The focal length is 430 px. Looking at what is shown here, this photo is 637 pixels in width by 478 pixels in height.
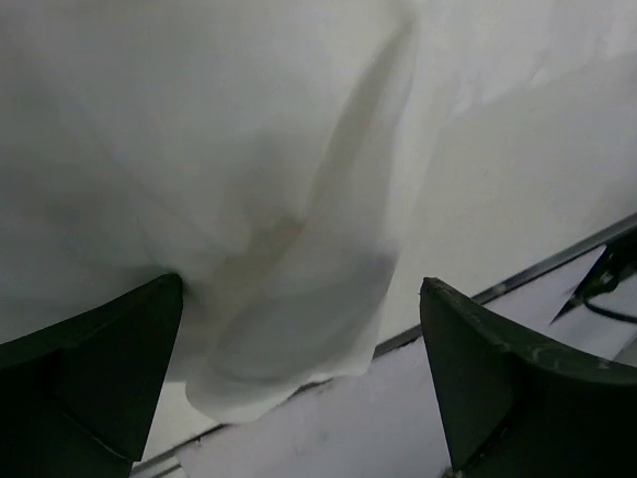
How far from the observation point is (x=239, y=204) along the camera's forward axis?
0.501ft

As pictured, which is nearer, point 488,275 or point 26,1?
point 26,1

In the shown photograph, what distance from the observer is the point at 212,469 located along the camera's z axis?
0.271 m

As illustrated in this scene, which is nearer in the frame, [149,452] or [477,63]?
[477,63]

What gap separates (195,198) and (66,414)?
7.7 centimetres

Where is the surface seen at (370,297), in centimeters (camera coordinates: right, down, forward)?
(2.6, 2.9, 21.6)

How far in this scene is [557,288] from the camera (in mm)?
388

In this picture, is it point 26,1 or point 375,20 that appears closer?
point 26,1

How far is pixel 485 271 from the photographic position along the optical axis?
0.296m

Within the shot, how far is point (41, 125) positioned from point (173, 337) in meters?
0.075

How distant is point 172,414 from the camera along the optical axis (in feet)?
0.707

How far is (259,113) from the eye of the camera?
13.4 centimetres

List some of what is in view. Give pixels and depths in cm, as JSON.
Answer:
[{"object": "metal strip", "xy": [542, 266], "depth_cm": 34.2}, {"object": "bunched cloth", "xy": [289, 332], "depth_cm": 20.2}]

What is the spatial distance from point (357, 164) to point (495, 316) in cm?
8.1

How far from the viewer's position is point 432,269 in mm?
255

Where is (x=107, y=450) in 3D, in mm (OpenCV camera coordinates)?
(-49, 49, 99)

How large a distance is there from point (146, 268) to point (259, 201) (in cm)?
4.6

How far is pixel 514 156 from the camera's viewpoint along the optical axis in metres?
0.222
